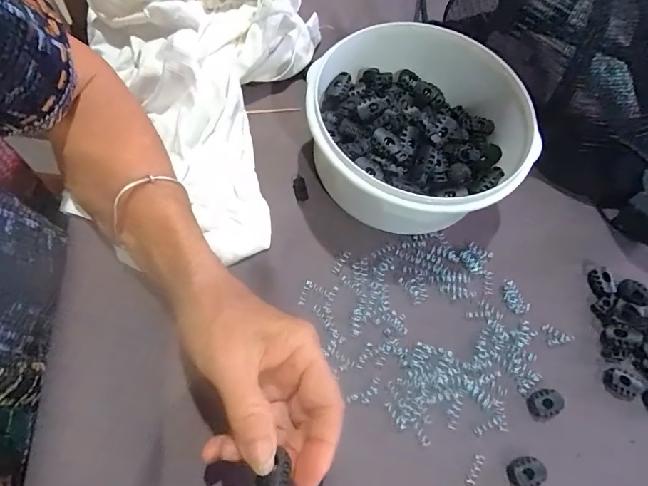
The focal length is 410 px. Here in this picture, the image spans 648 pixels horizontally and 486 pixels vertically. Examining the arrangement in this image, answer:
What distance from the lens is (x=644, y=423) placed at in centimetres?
29.6

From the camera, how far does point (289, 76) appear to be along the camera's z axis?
14.88 inches

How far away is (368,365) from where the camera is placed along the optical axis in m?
0.288

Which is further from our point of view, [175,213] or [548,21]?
[548,21]

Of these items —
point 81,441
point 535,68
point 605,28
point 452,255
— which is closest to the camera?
point 81,441

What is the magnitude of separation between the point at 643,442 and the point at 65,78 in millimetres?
459

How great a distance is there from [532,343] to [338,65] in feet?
0.851

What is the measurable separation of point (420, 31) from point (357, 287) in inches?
8.23

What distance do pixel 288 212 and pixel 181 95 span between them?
5.18 inches

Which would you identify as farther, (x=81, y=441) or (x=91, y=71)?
(x=91, y=71)

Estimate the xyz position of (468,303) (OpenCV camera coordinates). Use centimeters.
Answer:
(10.8, 4.5, 31.2)

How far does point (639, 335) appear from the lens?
1.005 feet

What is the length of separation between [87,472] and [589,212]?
16.43 inches

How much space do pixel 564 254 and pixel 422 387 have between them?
0.166 meters

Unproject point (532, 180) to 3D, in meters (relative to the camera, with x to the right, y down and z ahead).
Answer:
(0.181, -0.055, 0.359)

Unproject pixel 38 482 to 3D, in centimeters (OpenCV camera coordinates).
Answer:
(-16.9, 14.1, 24.6)

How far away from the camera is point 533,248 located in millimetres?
340

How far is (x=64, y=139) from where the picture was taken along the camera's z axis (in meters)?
0.279

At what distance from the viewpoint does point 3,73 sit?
0.220m

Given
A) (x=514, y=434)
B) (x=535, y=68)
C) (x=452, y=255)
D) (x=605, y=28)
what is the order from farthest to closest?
(x=535, y=68), (x=605, y=28), (x=452, y=255), (x=514, y=434)

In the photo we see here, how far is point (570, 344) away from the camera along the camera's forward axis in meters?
0.311

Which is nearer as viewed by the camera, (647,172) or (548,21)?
(647,172)

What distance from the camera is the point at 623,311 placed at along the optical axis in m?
0.316
